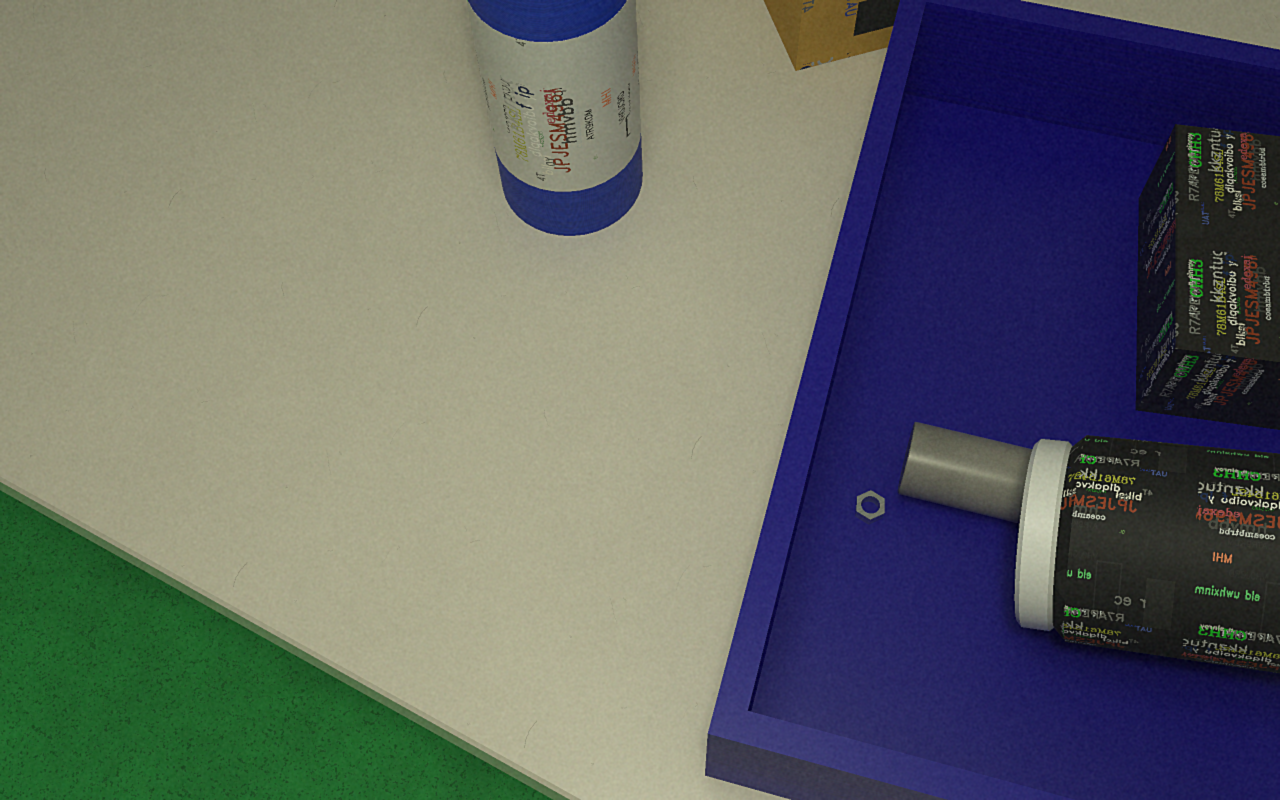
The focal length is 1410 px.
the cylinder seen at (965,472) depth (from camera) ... 25.0 inches
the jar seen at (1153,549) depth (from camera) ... 21.2 inches
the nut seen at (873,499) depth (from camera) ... 26.1 inches
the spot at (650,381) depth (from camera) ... 27.6 inches
